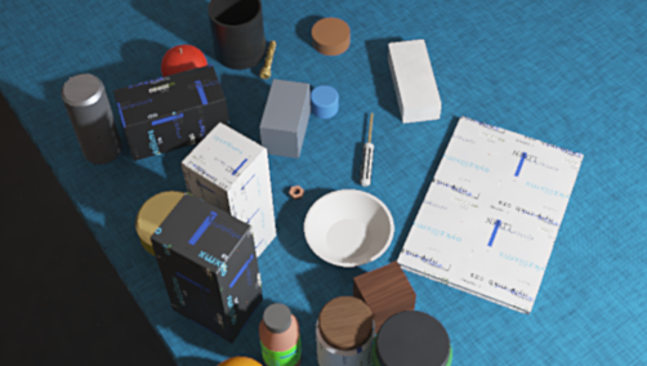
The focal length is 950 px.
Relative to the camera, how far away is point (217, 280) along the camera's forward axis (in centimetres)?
100.1

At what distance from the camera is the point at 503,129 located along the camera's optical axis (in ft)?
4.23

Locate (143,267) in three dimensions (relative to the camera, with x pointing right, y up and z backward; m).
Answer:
(-0.225, -0.106, -1.192)

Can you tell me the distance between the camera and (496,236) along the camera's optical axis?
1.20 m

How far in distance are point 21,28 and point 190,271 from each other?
604mm

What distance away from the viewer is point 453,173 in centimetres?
125.1

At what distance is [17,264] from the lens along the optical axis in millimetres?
2128

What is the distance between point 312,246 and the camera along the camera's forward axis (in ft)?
3.83

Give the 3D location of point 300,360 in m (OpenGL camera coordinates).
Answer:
(-0.026, -0.207, -1.117)

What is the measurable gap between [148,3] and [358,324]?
671 mm

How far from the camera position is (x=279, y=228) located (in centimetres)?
122.0

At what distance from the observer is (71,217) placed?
2.20m

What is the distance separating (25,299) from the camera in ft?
6.82

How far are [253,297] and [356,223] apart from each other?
0.576 feet

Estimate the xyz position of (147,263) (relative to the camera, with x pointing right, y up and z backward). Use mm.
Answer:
(-221, -101, -1195)
